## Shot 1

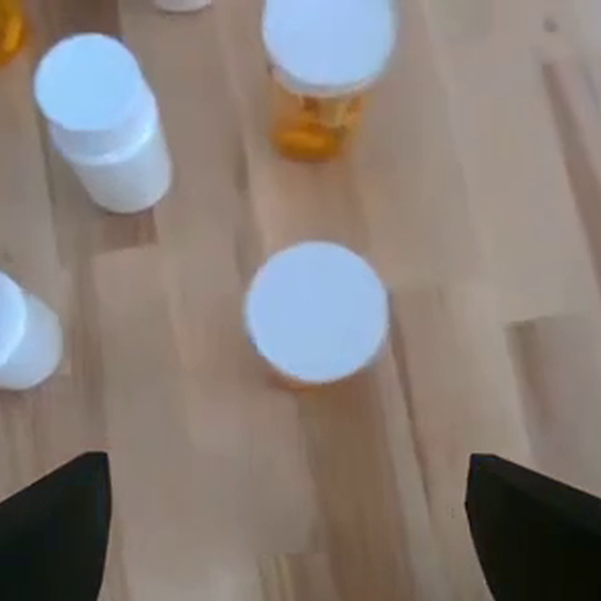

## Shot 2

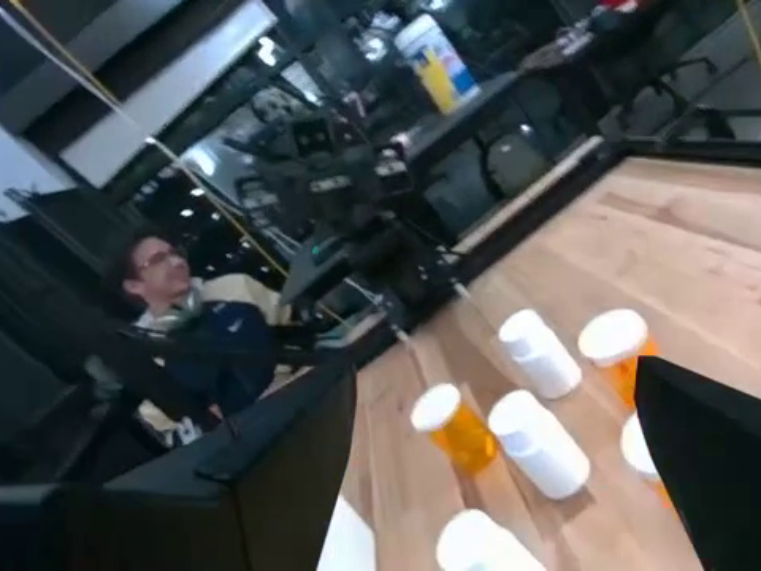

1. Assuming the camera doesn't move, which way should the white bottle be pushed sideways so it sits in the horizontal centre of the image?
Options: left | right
left
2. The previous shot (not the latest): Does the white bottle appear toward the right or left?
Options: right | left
left
